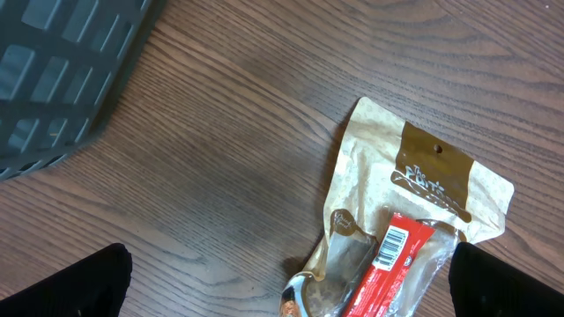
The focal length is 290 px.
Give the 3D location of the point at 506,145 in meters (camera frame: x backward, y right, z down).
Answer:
(-0.244, 0.192, -0.012)

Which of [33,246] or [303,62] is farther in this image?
[33,246]

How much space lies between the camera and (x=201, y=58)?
0.792 feet

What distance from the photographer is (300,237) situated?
25.5cm

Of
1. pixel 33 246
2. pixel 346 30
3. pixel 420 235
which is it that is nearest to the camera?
pixel 420 235

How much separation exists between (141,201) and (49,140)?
0.315 ft

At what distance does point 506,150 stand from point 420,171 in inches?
3.58

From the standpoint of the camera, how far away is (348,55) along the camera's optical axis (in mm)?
239

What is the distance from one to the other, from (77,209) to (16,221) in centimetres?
5.9

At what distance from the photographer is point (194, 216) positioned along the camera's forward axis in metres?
0.255

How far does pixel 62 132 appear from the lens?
0.594 feet

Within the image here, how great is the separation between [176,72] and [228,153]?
0.268ft

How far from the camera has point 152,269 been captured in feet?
0.856

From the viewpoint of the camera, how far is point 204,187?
9.92 inches

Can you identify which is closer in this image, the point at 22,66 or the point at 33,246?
the point at 22,66

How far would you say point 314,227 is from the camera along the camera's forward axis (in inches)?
9.98

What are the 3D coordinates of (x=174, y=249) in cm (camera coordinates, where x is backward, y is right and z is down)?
(-25.8, -9.8, 8.2)

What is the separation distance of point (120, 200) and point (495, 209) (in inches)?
12.69

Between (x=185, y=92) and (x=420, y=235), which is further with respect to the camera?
(x=185, y=92)

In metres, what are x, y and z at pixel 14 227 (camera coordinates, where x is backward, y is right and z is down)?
(-0.260, -0.246, 0.063)

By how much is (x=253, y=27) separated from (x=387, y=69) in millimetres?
117

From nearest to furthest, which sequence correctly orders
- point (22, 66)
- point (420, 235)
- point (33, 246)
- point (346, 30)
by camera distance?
point (22, 66)
point (420, 235)
point (346, 30)
point (33, 246)

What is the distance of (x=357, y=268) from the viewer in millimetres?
233
